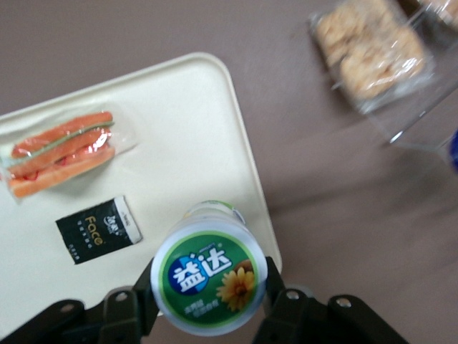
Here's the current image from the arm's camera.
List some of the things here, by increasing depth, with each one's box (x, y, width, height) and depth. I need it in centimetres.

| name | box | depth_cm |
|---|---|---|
| wrapped hot dog | [0, 110, 119, 88] | 22.2 |
| clear plastic box | [369, 6, 89, 149] | 28.2 |
| black tissue packet | [56, 196, 86, 68] | 29.1 |
| white tray | [0, 53, 281, 284] | 30.1 |

